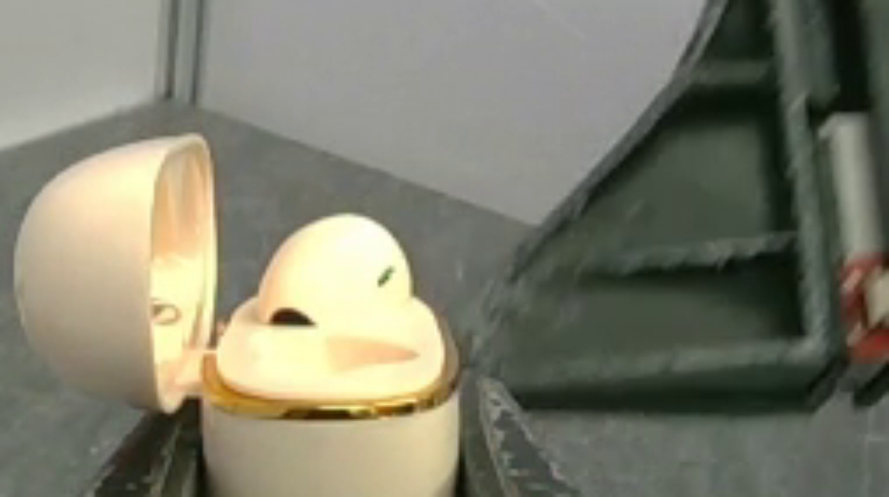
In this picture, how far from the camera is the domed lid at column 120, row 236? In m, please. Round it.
0.11m

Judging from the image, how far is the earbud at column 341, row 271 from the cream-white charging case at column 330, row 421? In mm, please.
16mm

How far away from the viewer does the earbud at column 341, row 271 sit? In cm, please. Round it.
12cm

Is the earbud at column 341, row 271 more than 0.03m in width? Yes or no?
no

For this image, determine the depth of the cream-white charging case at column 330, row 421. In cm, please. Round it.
11cm

